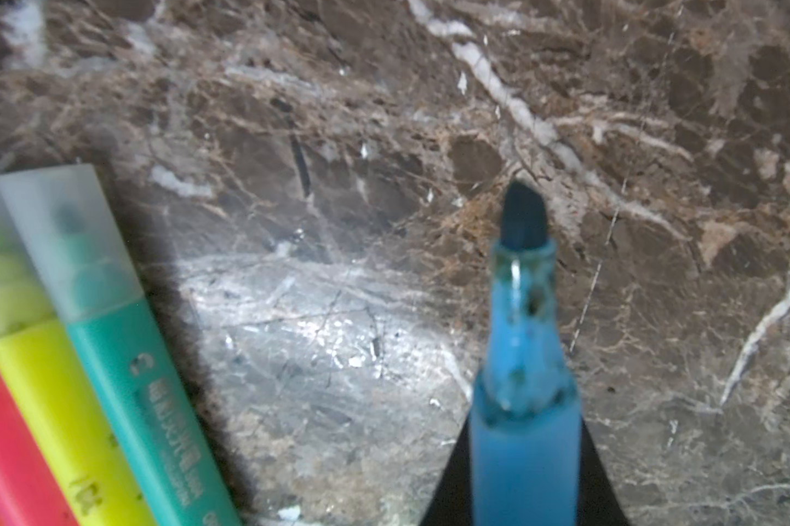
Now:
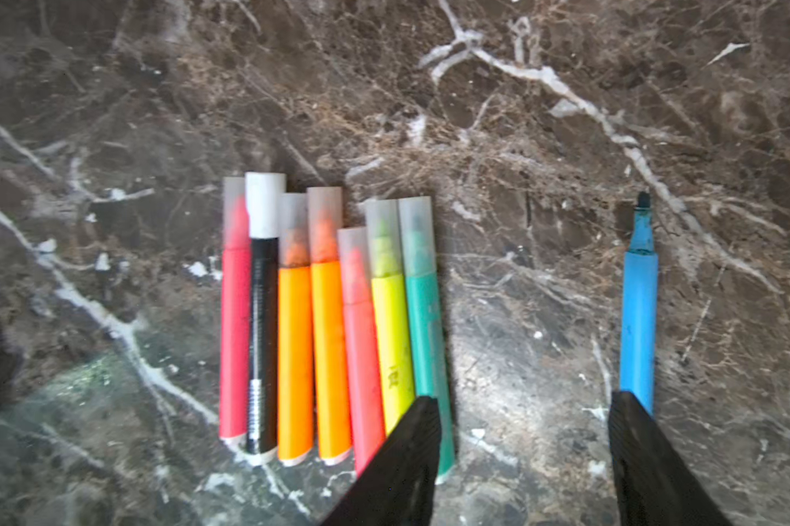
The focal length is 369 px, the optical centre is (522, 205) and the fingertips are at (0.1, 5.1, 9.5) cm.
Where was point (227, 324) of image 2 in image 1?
out of view
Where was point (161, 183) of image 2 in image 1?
out of view
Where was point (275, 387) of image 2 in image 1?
out of view
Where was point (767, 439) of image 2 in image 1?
[676, 419]
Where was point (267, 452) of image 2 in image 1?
out of view
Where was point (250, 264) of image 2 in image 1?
out of view
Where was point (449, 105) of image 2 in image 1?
out of view
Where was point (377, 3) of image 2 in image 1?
out of view
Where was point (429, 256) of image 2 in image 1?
[116, 275]
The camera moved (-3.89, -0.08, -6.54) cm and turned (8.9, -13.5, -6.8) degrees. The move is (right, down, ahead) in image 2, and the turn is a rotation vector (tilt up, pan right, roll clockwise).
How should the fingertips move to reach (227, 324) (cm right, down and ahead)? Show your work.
In image 1: out of view, so can't triangulate
Depth ≈ 19.4 cm
Right of the camera ≈ -15.6 cm
Down from the camera ≈ 5.9 cm
From the fingertips = (right, down, depth) − fingertips = (-15.6, 5.9, 19.4) − (0.1, 5.1, 9.5) = (-15.7, 0.8, 9.9) cm
Is that point where the fingertips would close? no
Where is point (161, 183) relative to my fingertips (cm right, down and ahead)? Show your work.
In image 1: out of view, so can't triangulate
Depth ≈ 20.8 cm
Right of the camera ≈ -20.5 cm
Down from the camera ≈ -1.2 cm
From the fingertips = (right, down, depth) − fingertips = (-20.5, -1.2, 20.8) − (0.1, 5.1, 9.5) = (-20.6, -6.3, 11.3) cm
Is that point where the fingertips would close? no
